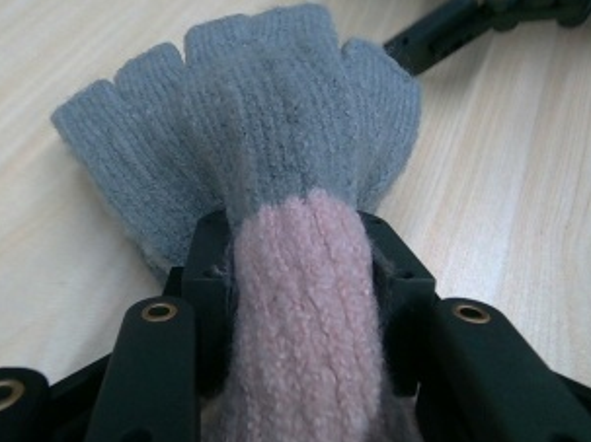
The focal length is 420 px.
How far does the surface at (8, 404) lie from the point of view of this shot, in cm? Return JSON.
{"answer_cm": 5.2}

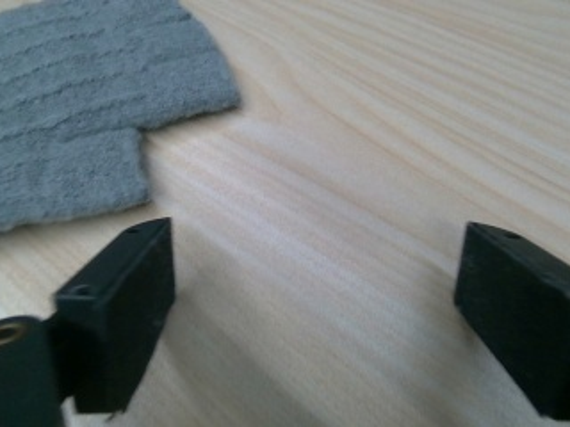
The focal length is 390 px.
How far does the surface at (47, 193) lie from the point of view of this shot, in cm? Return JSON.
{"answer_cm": 11.7}

